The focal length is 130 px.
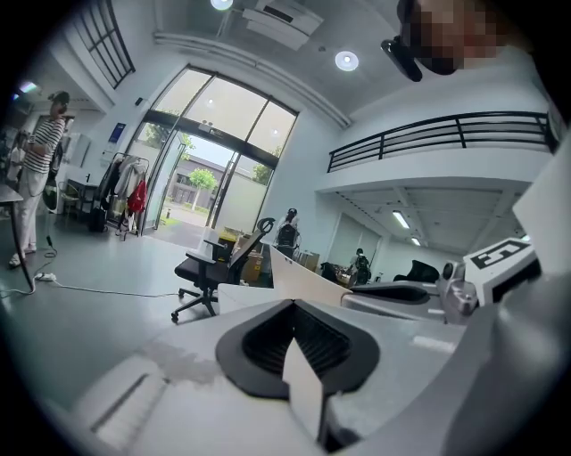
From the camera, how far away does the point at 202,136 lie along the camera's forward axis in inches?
85.19

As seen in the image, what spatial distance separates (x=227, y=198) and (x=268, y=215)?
0.982 metres

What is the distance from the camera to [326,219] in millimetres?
3586

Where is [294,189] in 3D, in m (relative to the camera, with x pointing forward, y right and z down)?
(3.092, 0.140, -1.006)

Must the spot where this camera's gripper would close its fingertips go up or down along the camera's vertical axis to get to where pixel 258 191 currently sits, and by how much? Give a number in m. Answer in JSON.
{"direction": "up", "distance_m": 0.992}

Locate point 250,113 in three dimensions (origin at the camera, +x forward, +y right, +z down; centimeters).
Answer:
(251.1, -91.6, -280.7)

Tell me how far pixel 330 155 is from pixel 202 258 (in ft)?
12.520

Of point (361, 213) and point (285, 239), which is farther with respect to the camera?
point (361, 213)

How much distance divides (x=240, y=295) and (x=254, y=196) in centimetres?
276.1

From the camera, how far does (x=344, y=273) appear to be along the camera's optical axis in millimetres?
3869

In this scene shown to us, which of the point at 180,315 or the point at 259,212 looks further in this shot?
the point at 259,212

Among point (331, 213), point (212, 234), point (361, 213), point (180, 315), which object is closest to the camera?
point (180, 315)

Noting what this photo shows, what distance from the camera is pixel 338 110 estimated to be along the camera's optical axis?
2.701 meters

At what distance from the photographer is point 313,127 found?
9.971ft

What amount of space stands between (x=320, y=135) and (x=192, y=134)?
3115mm

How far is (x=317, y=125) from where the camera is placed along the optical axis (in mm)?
3064

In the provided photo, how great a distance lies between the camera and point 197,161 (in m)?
2.437

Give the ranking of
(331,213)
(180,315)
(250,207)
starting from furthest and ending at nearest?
(331,213) → (250,207) → (180,315)

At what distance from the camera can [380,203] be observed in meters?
3.052

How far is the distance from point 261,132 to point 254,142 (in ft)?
1.155

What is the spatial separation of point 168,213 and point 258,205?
6.897 ft

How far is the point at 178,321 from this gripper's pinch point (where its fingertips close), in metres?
1.415

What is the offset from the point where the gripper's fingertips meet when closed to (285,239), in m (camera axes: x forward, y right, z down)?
(2.088, -0.057, 0.071)

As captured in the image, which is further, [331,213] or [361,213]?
[361,213]

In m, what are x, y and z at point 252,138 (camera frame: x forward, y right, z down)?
(2.665, -0.846, -2.145)

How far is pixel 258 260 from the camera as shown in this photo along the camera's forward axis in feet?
7.256

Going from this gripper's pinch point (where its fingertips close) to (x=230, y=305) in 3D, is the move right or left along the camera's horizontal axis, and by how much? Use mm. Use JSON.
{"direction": "left", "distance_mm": 205}
